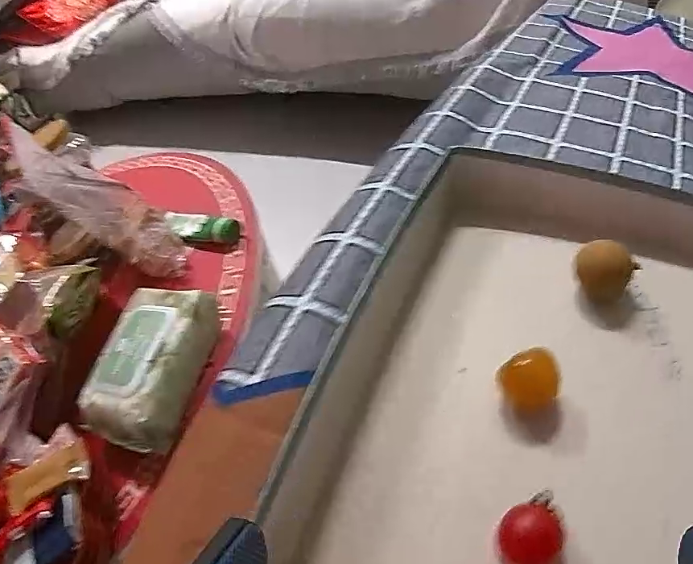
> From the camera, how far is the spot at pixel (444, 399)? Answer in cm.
18 centimeters
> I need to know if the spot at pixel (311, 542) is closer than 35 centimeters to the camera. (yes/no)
Yes
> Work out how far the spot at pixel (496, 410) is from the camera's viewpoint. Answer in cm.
17 centimeters
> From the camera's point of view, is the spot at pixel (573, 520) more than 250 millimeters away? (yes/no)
No
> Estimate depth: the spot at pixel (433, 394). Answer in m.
0.19 meters
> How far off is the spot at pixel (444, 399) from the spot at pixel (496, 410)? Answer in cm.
2 centimeters
